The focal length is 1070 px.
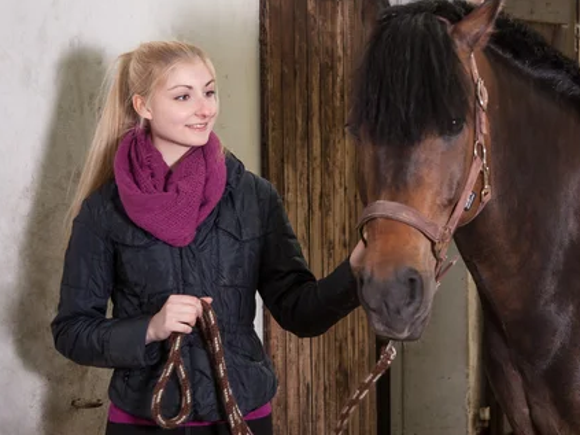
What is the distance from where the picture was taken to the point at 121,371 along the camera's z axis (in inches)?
96.7

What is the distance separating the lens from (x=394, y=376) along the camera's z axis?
227 inches

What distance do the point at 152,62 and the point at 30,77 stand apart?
60 centimetres

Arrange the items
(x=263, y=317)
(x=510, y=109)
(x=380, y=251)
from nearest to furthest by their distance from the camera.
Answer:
(x=380, y=251), (x=510, y=109), (x=263, y=317)

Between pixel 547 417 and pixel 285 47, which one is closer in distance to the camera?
pixel 547 417

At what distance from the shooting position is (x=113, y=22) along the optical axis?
10.6 feet

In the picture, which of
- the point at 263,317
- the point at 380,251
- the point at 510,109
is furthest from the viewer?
the point at 263,317

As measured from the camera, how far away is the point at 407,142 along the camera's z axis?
228 centimetres

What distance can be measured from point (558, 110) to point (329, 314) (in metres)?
0.83

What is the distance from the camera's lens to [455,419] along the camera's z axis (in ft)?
18.0

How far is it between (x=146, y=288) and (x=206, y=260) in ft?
0.49

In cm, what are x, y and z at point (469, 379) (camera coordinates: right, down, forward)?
(91, 82, 545)

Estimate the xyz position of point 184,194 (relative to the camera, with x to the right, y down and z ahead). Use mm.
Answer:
(-233, -52, 2381)

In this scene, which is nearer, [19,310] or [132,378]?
[132,378]

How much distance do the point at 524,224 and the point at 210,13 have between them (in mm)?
1556

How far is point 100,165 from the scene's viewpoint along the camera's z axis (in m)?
2.55

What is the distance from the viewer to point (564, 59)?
9.31ft

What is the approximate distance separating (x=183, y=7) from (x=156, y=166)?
129cm

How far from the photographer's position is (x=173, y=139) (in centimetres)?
246

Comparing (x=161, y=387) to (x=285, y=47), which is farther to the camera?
(x=285, y=47)

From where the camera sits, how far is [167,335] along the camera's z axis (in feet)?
7.50

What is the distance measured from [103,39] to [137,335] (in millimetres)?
1215

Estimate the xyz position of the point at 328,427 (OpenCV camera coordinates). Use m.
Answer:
(0.16, 0.88, 4.54)
